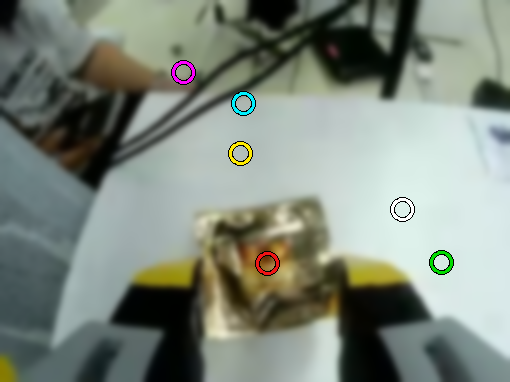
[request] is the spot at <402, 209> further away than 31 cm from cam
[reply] no
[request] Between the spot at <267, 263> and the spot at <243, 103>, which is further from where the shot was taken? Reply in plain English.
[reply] The spot at <243, 103> is further.
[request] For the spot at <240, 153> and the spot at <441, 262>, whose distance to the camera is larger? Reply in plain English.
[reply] The spot at <240, 153>, it's more distant.
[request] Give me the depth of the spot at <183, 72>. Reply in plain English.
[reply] Roughly 143.9 cm.
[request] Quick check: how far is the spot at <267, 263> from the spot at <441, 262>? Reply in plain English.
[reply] Estimated: 10.8 cm.
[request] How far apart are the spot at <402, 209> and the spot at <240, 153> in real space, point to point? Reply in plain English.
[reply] Estimated: 11.6 cm.
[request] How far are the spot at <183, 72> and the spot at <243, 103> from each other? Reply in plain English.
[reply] It's about 139.8 cm.
